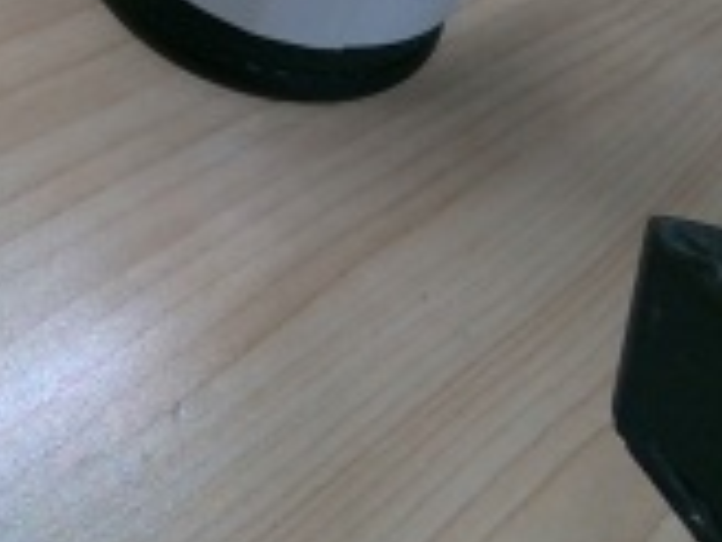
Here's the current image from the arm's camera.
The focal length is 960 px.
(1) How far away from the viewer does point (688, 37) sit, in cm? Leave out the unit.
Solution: 25.7
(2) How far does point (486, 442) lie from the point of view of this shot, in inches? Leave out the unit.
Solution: 6.6
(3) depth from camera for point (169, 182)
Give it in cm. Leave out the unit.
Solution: 17.0
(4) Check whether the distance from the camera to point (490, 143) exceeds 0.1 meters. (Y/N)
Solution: Y
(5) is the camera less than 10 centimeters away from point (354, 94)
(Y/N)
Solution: N
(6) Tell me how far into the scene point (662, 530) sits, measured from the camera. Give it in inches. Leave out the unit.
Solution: 6.8
